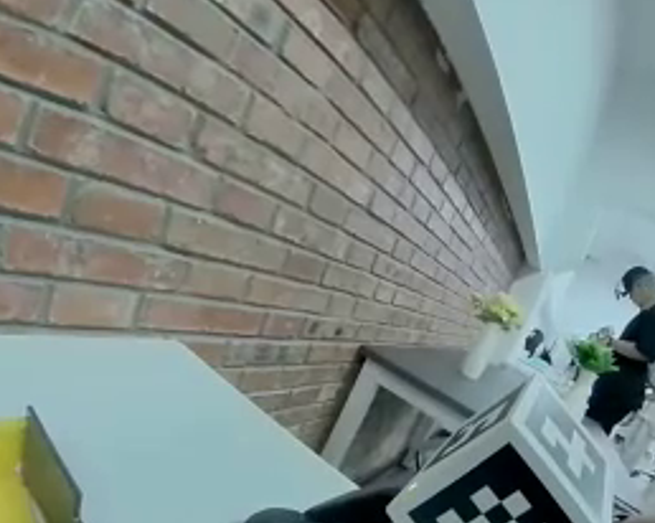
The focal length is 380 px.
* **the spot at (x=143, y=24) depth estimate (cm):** 36.0
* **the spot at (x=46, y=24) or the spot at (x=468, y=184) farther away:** spot at (x=468, y=184)
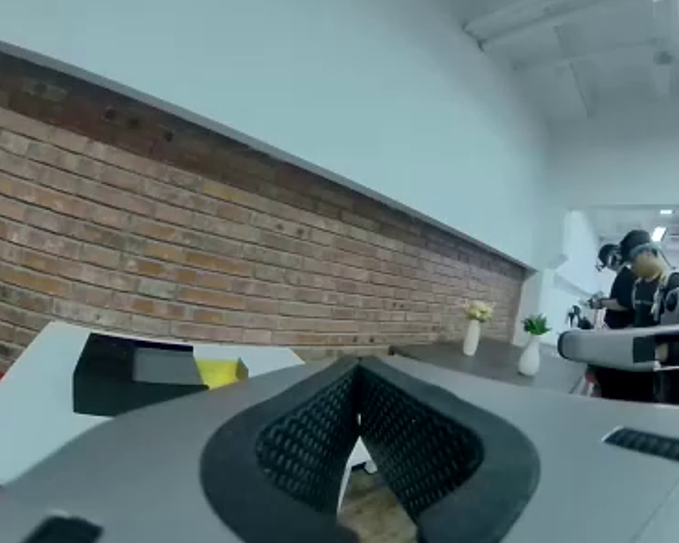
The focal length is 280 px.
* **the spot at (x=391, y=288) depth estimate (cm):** 136.2
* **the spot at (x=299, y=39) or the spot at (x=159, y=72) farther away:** spot at (x=299, y=39)
